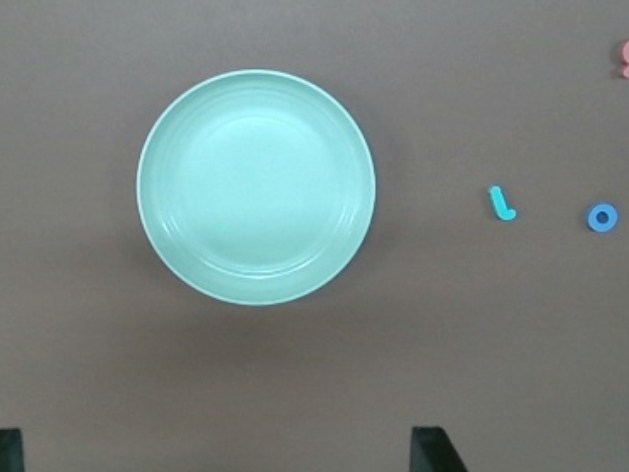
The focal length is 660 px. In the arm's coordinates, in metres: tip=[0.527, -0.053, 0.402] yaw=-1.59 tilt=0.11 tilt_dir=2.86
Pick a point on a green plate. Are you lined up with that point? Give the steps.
Green plate: at (257, 173)
Where the gripper would land: (261, 174)
Gap right in the picture ≈ -0.003 m
Gap up in the picture ≈ 0.001 m
Picture right, in the arm's axes = (cos(yaw), sin(yaw)) = (cos(-1.59), sin(-1.59)) = (-0.019, -1.000)
Picture up, in the arm's axes = (-sin(yaw), cos(yaw)) = (1.000, -0.019)
Move = gap right * picture right + gap up * picture up = -0.003 * (-0.019, -1.000) + 0.001 * (1.000, -0.019) = (0.001, 0.003) m
New position = tip + move = (0.527, -0.053) + (0.001, 0.003) = (0.528, -0.050) m
Length of the move = sqrt(0.001^2 + 0.003^2) = 0.003 m
Lined up (within 0.02 m)? 0.003 < 0.02, so yes
